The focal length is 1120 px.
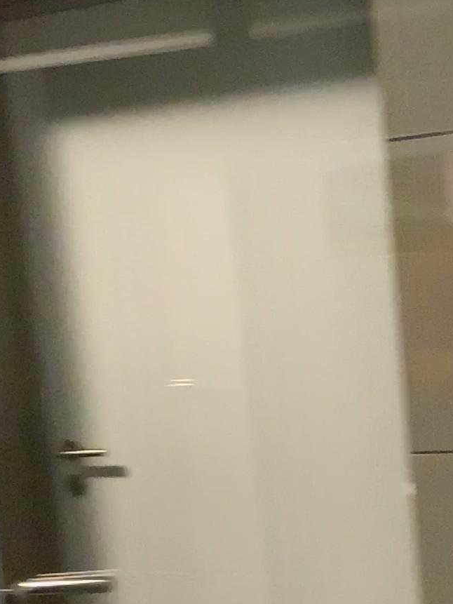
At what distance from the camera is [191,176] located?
2.47 m

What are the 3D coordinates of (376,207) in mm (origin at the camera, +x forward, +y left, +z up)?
(2326, -308, 193)

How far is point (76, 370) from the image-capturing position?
103 inches

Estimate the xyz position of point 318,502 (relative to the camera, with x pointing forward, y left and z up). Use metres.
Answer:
(2.41, -0.20, -0.44)

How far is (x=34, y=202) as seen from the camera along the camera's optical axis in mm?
2623

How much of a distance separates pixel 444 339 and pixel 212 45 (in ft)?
3.09

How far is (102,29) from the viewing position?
2527 millimetres

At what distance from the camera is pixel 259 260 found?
95.4 inches

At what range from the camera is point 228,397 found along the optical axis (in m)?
2.47

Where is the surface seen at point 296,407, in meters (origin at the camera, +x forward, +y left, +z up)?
(2.42, -0.15, -0.23)

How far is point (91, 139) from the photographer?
256cm

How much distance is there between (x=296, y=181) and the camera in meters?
2.38

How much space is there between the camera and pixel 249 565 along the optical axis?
2.48m
